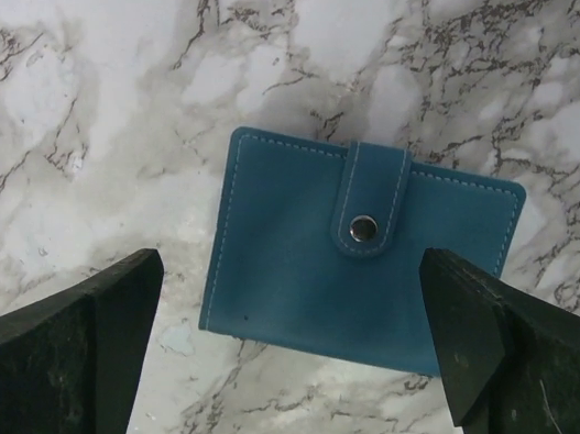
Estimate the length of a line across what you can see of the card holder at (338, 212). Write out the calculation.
Real size ≈ 8.0 cm
Edge pixels: (339, 357), (382, 146)
Size in the image = sqrt((382 - 339)^2 + (357 - 146)^2) = 215 px
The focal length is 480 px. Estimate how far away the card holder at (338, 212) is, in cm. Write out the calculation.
Depth = focal length * real size / size in the image = 480 * 8.0 / 215 = 17.9 cm
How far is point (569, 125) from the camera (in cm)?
17.9
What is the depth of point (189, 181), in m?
0.186
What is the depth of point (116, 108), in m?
0.183
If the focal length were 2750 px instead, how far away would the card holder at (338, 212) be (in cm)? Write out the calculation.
Depth = focal length * real size / size in the image = 2750 * 8.0 / 215 = 102.3 cm
